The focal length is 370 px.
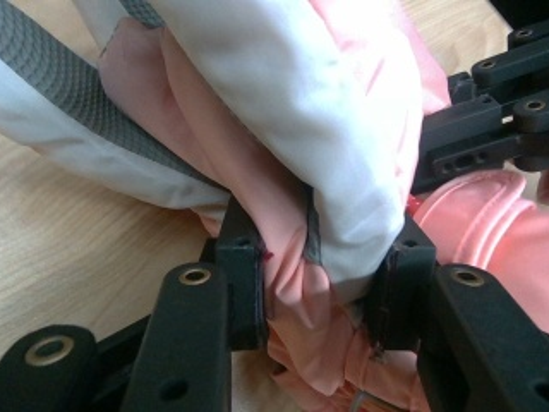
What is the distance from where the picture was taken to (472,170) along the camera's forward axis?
97 mm

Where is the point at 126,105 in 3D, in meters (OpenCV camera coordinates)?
(-0.034, -0.023, 0.086)

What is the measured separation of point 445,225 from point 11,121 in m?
0.099

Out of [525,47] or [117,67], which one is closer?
[117,67]

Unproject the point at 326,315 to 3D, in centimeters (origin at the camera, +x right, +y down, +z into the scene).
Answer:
(1.2, 2.5, 8.4)

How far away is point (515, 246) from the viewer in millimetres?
88

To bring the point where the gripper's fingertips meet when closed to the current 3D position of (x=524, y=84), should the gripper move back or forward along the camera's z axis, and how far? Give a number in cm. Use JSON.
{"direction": "forward", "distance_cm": 1.8}

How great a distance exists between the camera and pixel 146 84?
0.082m

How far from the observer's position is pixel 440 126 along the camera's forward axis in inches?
3.65

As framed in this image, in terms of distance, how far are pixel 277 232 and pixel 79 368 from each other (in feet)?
0.140

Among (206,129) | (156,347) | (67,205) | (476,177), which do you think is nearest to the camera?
(156,347)

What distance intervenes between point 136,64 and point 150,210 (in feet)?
0.200

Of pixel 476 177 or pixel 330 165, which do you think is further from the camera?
pixel 476 177

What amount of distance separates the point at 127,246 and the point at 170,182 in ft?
0.141

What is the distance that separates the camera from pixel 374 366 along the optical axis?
8.7cm

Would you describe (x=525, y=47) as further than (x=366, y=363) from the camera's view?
Yes

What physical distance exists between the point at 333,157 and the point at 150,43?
0.047 metres

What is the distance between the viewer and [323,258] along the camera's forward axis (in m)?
0.079

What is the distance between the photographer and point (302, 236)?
0.080m

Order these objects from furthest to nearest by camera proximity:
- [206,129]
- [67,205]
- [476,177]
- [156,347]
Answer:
[67,205]
[476,177]
[206,129]
[156,347]

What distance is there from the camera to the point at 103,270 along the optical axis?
11.7 cm

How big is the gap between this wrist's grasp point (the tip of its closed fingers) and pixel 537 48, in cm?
10.1

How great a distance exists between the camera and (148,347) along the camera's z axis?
55mm

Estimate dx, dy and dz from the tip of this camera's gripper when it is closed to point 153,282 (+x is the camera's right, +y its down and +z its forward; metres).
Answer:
(-0.049, 0.018, 0.009)

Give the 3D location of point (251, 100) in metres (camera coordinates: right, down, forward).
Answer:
(-0.004, -0.017, 0.060)

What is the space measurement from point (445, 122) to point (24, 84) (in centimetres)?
9.5

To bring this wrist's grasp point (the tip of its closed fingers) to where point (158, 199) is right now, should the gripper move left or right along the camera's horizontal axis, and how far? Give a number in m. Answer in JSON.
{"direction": "left", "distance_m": 0.040}
